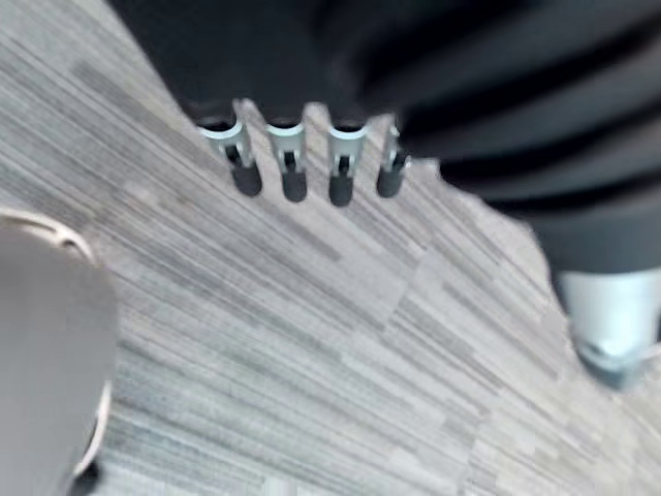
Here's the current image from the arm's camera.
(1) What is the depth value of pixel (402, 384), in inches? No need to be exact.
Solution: 28 inches or so.
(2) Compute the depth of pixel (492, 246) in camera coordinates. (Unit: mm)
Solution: Depth: 848 millimeters.
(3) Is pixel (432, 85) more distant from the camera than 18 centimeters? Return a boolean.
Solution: false
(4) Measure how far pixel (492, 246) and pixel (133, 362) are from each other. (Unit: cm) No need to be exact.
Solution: ~85 centimeters
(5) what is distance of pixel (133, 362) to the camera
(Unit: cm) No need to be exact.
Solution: Close to 52 centimeters.
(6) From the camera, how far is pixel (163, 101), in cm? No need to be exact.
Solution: I'd say 57 centimeters.
